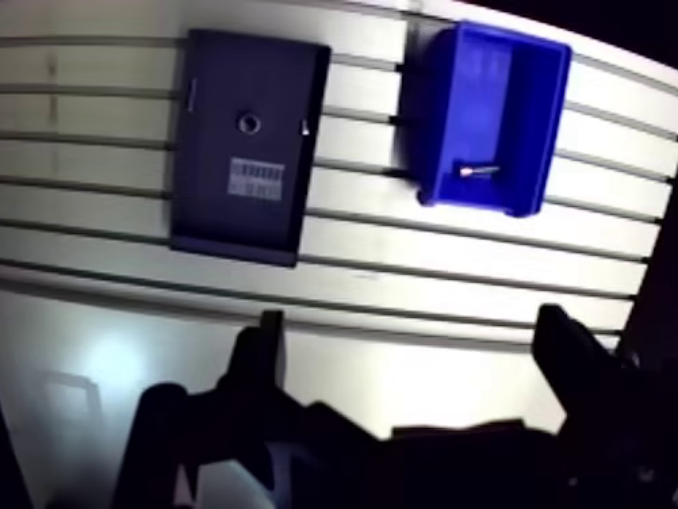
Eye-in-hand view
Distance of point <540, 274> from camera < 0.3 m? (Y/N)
N.
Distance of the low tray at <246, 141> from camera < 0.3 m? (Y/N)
N.
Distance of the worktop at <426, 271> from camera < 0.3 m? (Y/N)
N.
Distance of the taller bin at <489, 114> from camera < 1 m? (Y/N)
Y.
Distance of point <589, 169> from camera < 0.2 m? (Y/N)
N.
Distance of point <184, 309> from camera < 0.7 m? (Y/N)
Y.
